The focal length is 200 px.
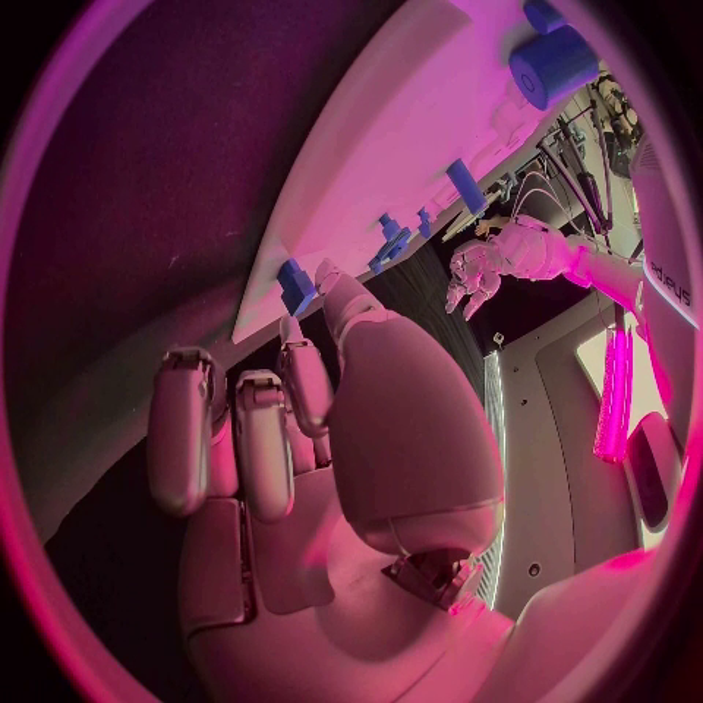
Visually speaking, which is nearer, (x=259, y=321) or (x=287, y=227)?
(x=287, y=227)

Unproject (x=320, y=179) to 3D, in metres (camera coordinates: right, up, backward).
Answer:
(-0.010, 0.055, -0.067)

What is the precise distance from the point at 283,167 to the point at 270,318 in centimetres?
13.5

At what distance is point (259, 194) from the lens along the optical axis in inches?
2.81

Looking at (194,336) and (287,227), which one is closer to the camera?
(287,227)

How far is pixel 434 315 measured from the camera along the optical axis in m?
1.717

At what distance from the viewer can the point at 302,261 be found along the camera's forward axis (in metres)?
0.132

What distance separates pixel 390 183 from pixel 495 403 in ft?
8.280

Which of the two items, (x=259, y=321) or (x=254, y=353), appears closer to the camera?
(x=259, y=321)

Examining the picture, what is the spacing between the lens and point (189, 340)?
0.114 metres

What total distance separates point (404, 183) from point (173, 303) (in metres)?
0.144

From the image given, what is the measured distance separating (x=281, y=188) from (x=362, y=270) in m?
0.252

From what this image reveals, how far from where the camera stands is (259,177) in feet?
0.210

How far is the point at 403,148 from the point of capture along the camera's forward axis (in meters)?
0.069

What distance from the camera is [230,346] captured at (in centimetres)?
18.2

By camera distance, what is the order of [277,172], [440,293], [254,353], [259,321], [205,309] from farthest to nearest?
[440,293] > [254,353] > [259,321] > [205,309] > [277,172]

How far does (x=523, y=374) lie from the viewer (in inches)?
71.27

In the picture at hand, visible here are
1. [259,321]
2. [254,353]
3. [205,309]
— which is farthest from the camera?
[254,353]

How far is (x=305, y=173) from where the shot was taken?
0.068 meters

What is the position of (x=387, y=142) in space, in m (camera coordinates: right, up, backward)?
(0.016, 0.066, -0.061)

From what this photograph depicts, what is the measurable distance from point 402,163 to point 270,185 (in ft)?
0.212

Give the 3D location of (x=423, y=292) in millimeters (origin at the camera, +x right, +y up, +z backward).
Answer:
(723, 447, -1724)

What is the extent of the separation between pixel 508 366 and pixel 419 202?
287.5 centimetres
